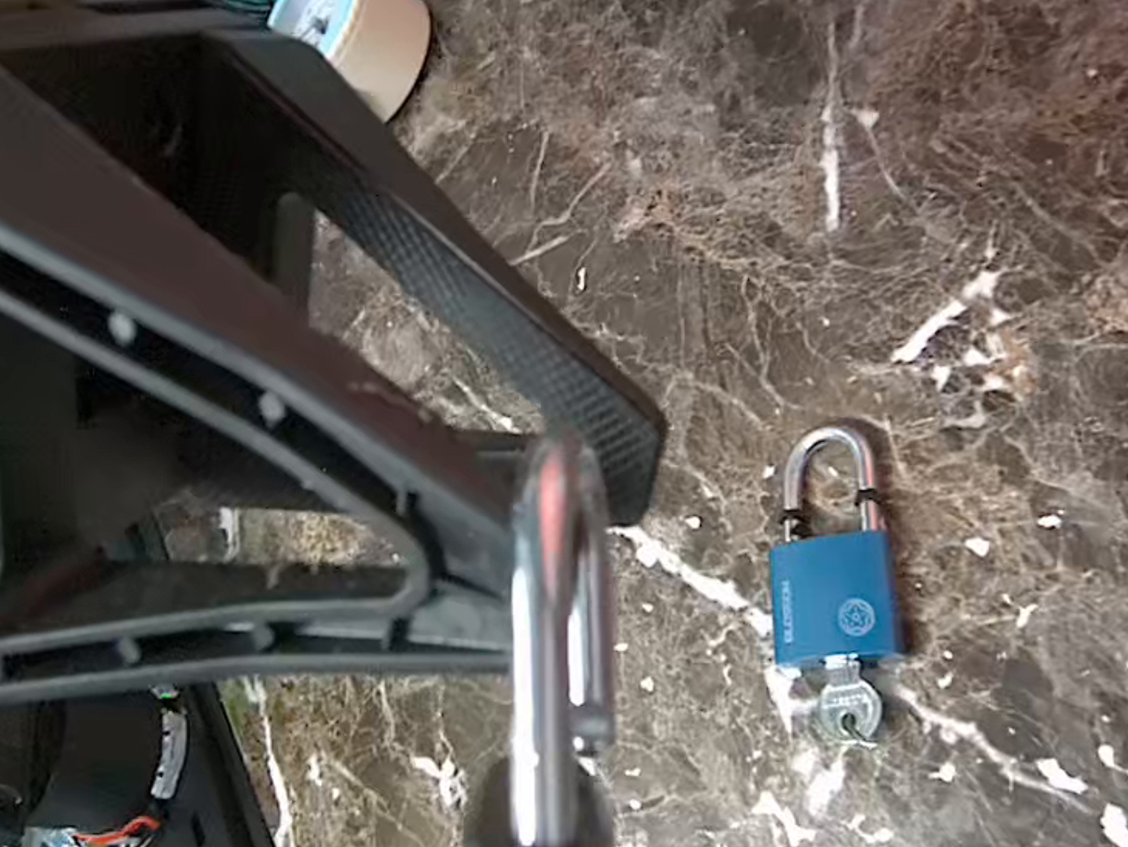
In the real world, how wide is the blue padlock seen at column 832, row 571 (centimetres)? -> 3.4 cm.
